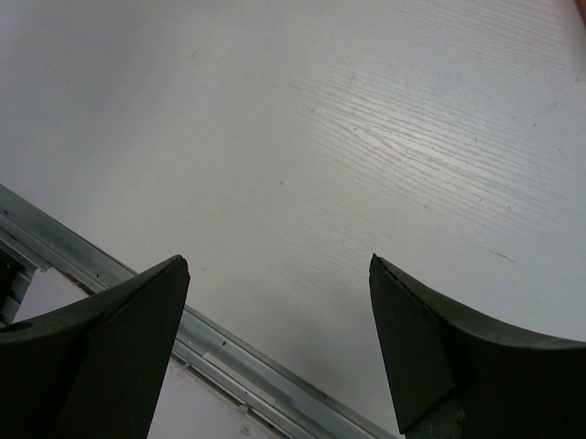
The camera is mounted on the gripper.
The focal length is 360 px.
Q: Tell me the distance from the viewpoint to pixel x=333, y=365. Answer in mm.
A: 279 mm.
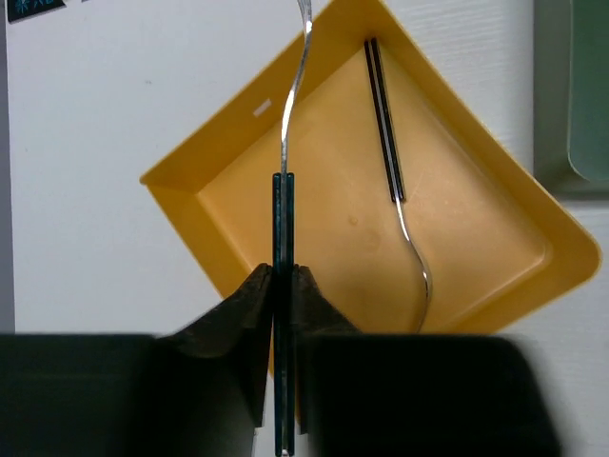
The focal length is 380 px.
Q: Tell me the distance from the viewpoint to pixel x=33, y=321. Answer in mm.
A: 357 mm.
